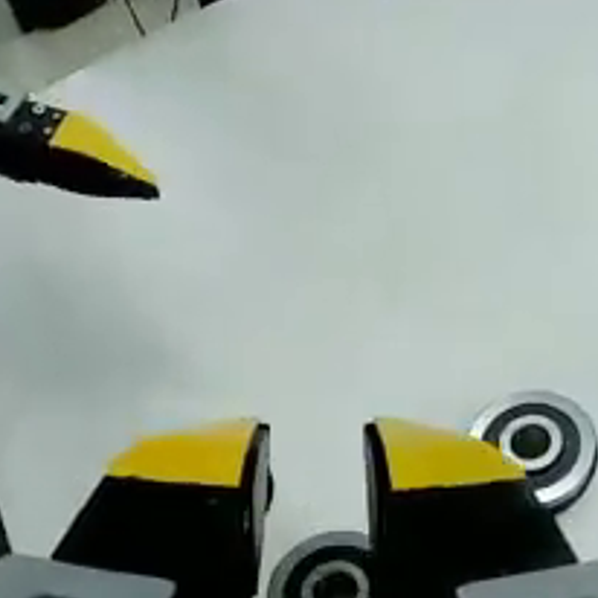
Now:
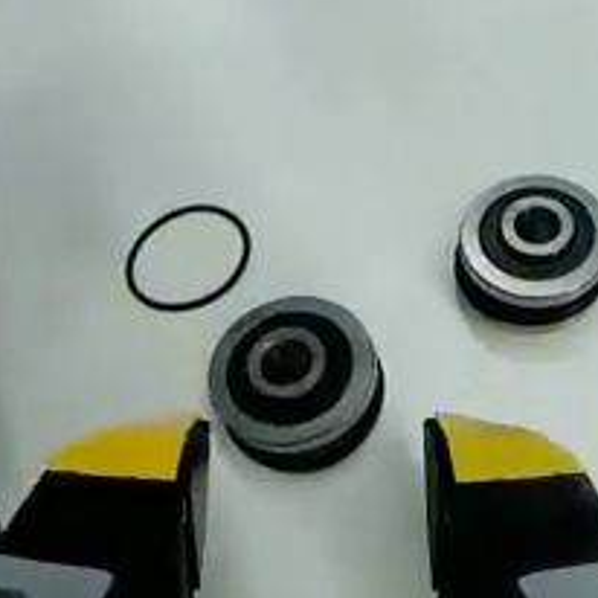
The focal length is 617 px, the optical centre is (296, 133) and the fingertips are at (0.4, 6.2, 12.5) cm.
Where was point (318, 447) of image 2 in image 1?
out of view
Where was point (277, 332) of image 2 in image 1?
[326, 565]
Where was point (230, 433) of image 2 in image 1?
out of view
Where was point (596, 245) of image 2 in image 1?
[581, 447]
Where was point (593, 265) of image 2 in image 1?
[582, 465]
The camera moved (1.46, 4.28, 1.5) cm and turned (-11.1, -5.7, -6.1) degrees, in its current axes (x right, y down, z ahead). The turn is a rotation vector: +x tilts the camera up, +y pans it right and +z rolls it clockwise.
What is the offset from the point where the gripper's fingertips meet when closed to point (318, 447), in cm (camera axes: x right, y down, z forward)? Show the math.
Same point in image 1: out of view, so can't triangulate
Depth by eye ≈ 12.7 cm
Right of the camera ≈ 0.5 cm
Down from the camera ≈ 7.1 cm
From the fingertips = (right, down, depth) − fingertips = (0.5, 7.1, 12.7) − (0.4, 6.2, 12.5) = (0.1, 0.9, 0.2) cm
If I closed now, would that point be between the fingertips? yes
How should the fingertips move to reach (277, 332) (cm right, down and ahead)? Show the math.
Same point in image 1: (326, 565)
Lens distortion: too large to triangulate
Depth by eye ≈ 14.7 cm
Right of the camera ≈ -0.5 cm
Down from the camera ≈ 4.9 cm
From the fingertips = (right, down, depth) − fingertips = (-0.5, 4.9, 14.7) − (0.4, 6.2, 12.5) = (-0.9, -1.3, 2.2) cm
If I closed now, would that point be between the fingertips? no
